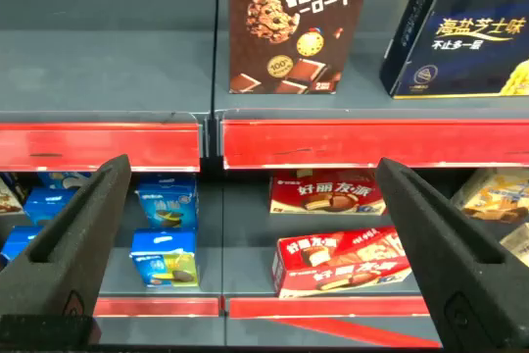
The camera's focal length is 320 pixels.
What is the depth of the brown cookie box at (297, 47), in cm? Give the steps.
True size ≈ 8.9 cm
Endpoints: (230, 47), (349, 47)
Size in pixels = 349 - 230 = 119 px
Depth = focal length × true size / size in pixels = 320 × 8.9 / 119 = 23.9 cm
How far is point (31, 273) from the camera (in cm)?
7.1
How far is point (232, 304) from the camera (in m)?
0.56
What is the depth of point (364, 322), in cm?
58.3
